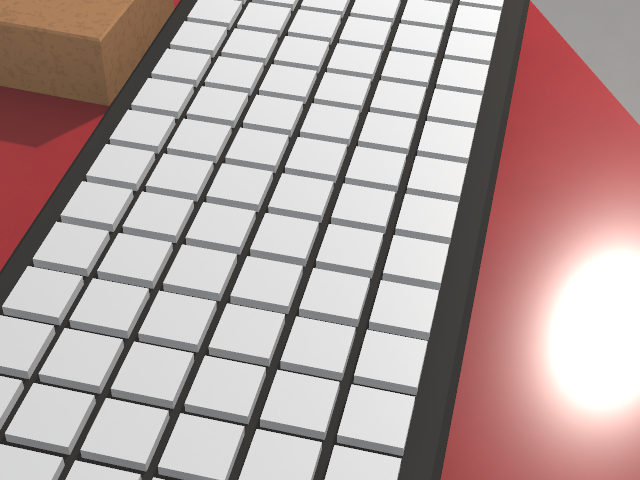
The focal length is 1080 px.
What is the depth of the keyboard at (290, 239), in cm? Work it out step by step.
True size ≈ 13.3 cm
Edge pixels: (21, 239), (484, 239)
Size in the image = 484 − 21 = 463 px
Depth = focal length × true size ÷ size in the image = 1080 × 13.3 ÷ 463 = 31.0 cm
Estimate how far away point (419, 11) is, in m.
0.399
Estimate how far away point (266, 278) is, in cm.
29.3
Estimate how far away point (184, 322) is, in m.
0.281
